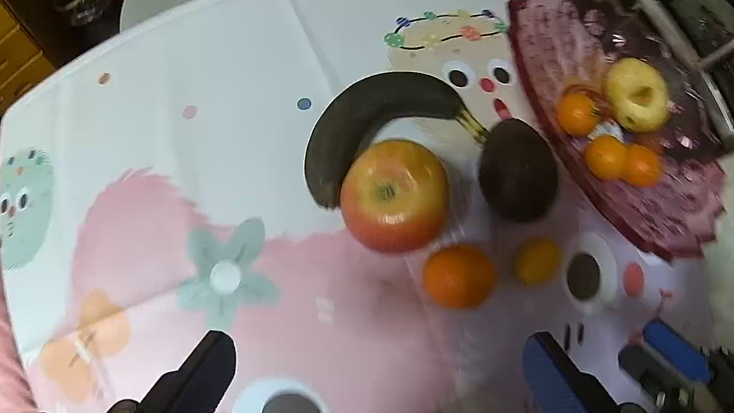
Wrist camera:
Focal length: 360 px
Operator: Suppose the avocado @ 519,171 stays put and the dark banana @ 366,110 is blown toward it. Would the dark banana @ 366,110 drift to the right in the photo?
Robot: yes
Operator: Seen from the camera, does reaching the red apple @ 395,194 from its right put the hand between the small yellow-orange citrus @ 536,259 and the red apple @ 395,194?
Robot: yes
Operator: If the small yellow-orange citrus @ 536,259 tows the red apple @ 395,194 behind it, which way is the pair heading in the image, left or right?
Robot: right
Operator: An arrow in the image starts at the dark banana @ 366,110 and ends at the avocado @ 519,171. Ignoring vertical movement, which way does it point, left or right?
Robot: right
Operator: If the small yellow-orange citrus @ 536,259 were set centered on the red apple @ 395,194, would some of the red apple @ 395,194 still show around it when seen from above?
Robot: yes
